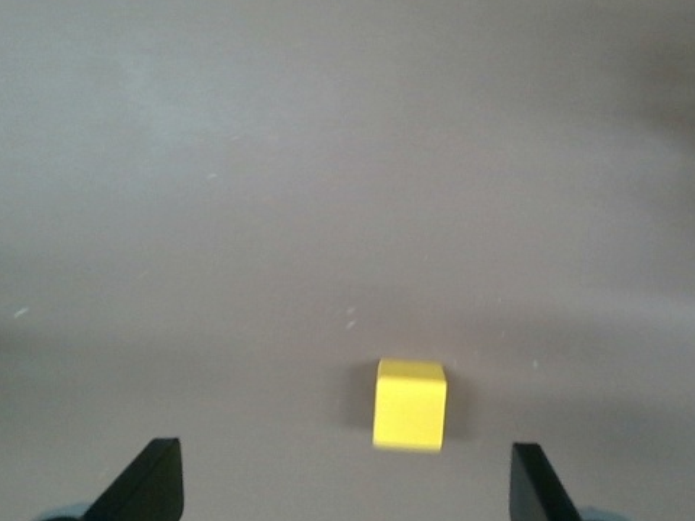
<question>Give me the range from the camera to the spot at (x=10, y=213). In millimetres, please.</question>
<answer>460 mm</answer>
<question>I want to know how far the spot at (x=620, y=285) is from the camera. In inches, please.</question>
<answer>16.5 in</answer>
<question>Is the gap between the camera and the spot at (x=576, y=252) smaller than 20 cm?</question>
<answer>no</answer>
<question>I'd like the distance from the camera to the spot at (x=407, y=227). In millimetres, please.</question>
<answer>430 mm</answer>
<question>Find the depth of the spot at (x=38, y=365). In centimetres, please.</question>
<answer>47.4 cm</answer>
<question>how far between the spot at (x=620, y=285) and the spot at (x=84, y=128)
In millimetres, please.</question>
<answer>433 mm</answer>
